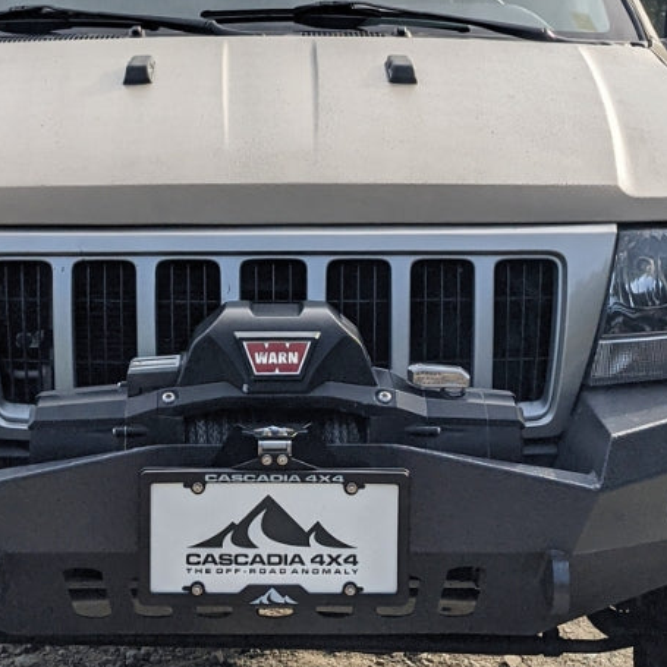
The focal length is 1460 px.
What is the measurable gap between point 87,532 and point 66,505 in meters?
0.05

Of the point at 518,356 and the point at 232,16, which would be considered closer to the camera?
the point at 518,356

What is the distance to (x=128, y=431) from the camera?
7.14 feet

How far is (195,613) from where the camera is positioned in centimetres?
226

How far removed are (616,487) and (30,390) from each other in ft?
3.02

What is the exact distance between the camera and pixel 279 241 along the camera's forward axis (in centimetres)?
226

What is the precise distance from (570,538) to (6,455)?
0.88 metres

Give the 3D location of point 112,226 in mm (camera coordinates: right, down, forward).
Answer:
(-346, -167, 2264)

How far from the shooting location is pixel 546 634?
267 centimetres

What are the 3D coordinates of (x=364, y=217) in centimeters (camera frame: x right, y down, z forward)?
(5, -18, 227)

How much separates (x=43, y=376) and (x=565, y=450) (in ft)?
2.71

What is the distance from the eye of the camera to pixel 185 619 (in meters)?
2.32

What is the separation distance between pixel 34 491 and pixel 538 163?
3.12 feet

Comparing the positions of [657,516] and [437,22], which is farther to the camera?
[437,22]

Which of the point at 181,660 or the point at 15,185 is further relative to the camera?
the point at 181,660

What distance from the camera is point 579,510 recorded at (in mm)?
2193

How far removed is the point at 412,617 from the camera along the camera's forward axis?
2.35 metres

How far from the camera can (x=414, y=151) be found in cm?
239

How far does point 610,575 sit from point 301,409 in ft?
1.84

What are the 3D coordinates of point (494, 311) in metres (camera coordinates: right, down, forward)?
(0.25, -0.04, 2.31)

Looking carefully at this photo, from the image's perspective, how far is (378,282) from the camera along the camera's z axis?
2303 millimetres
